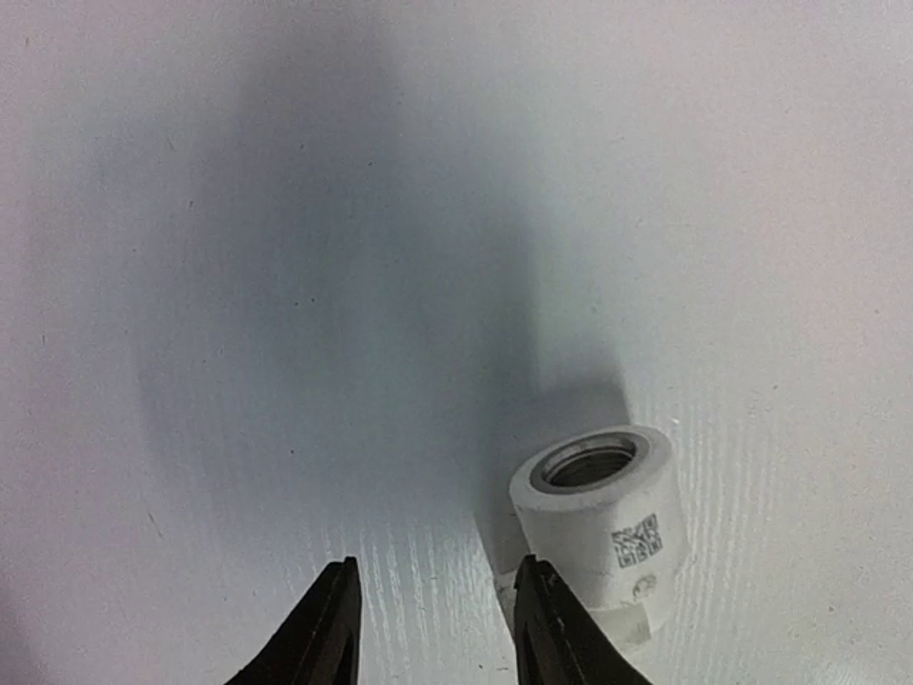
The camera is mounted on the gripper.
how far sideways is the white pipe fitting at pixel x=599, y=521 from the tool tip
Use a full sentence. Compared with the fingertips, the white pipe fitting at pixel x=599, y=521 sits off to the side by 3.0 centimeters to the right.
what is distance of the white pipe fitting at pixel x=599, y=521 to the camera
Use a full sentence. Along the camera's viewing axis, the white pipe fitting at pixel x=599, y=521 is 8.6 centimeters out.
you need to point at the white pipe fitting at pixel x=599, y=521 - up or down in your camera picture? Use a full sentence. Judging by the wrist camera, the tool tip reaches alignment with the white pipe fitting at pixel x=599, y=521 by moving up.
